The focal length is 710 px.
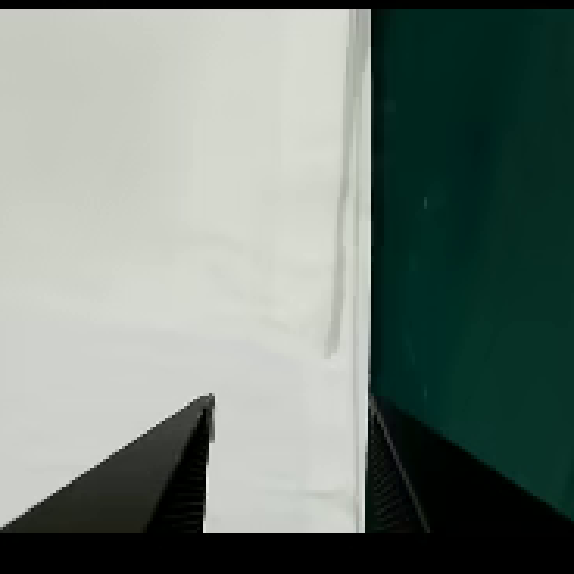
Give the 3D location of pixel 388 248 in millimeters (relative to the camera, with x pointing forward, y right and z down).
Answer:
(264, 37, -14)

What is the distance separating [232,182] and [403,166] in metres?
0.061

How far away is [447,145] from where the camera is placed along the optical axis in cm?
24.7

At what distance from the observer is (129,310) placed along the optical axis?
0.284m

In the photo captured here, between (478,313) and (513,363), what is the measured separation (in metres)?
0.025

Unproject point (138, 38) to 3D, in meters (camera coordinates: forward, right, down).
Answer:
(0.243, -0.050, -0.084)

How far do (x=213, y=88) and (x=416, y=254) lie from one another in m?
0.093

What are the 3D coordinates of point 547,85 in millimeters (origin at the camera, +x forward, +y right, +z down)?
(238, 84, -65)

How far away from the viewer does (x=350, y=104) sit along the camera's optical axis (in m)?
0.248

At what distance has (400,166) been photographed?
25.2 cm

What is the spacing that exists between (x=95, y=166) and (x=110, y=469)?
164 mm

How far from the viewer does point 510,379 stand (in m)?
0.278

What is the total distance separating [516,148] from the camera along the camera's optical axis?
0.246 meters

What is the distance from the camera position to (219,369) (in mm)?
293

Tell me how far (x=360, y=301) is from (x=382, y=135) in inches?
2.51

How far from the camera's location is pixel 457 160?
0.249m

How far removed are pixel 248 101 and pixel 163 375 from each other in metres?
0.118

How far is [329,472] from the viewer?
1.018 feet
